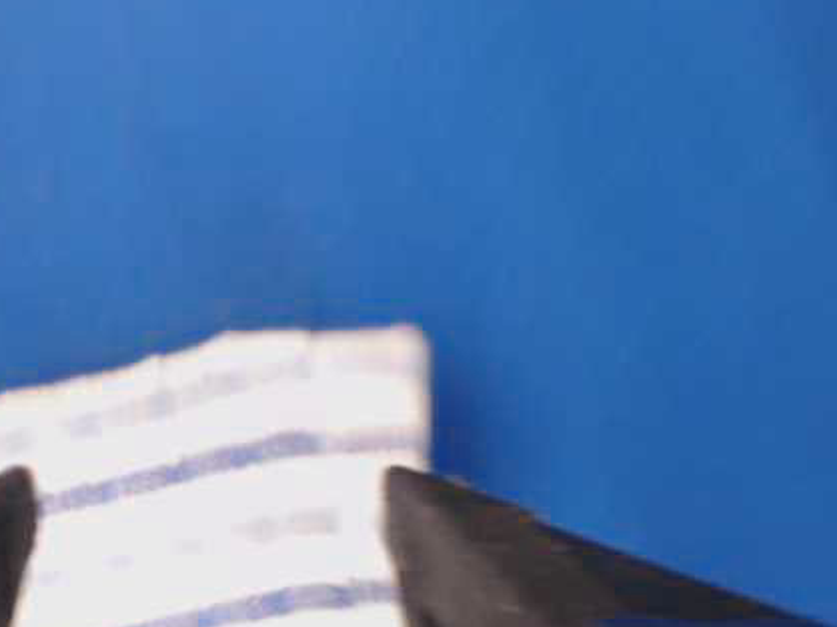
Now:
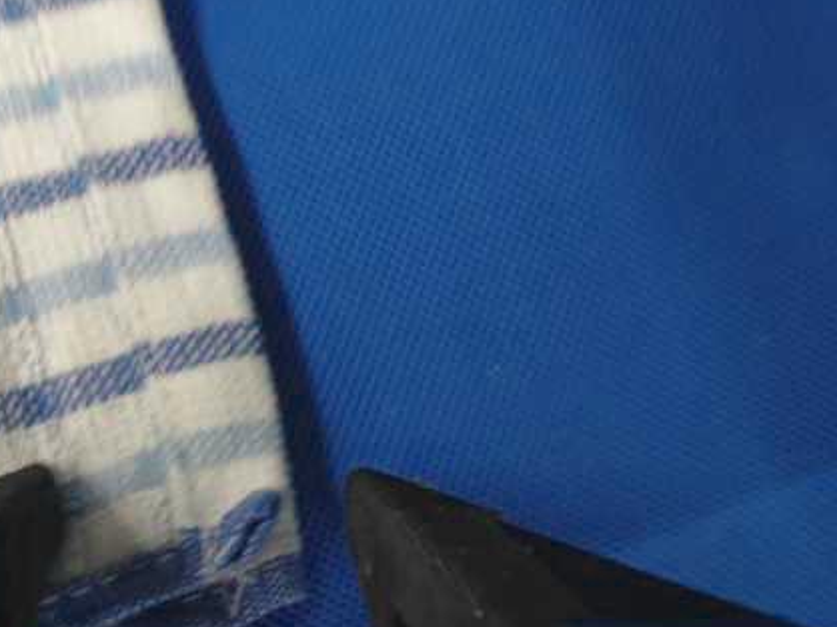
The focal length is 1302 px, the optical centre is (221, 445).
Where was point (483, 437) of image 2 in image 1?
out of view
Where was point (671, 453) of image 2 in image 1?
out of view
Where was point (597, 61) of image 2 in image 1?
out of view
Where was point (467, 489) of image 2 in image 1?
out of view
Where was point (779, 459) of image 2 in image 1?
out of view
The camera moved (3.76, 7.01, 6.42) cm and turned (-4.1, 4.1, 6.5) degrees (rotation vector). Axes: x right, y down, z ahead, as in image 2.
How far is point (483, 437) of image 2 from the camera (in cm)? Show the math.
Match in image 1: out of view, so can't triangulate
Estimated depth ≈ 18.4 cm
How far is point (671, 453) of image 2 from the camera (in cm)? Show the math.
Match in image 1: out of view, so can't triangulate
Estimated depth ≈ 18.7 cm
